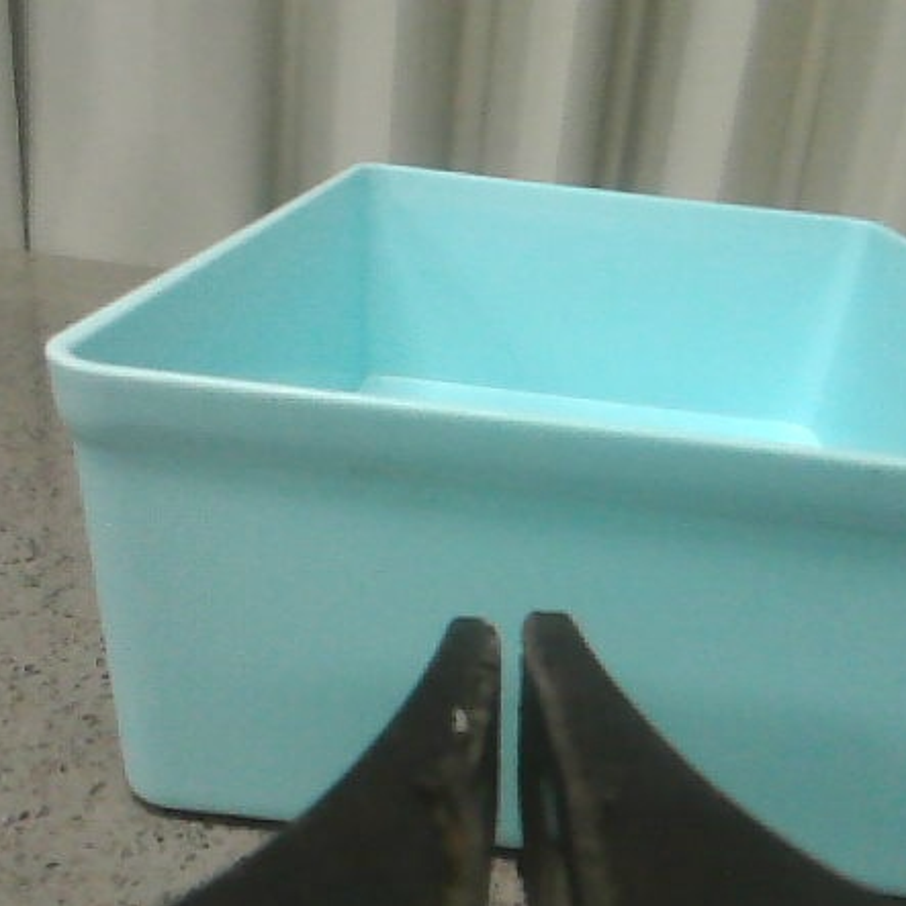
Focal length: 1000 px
Question: fingertips—the box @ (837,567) distance?
[1] 88 millimeters
[2] 47 millimeters
Answer: [1] 88 millimeters

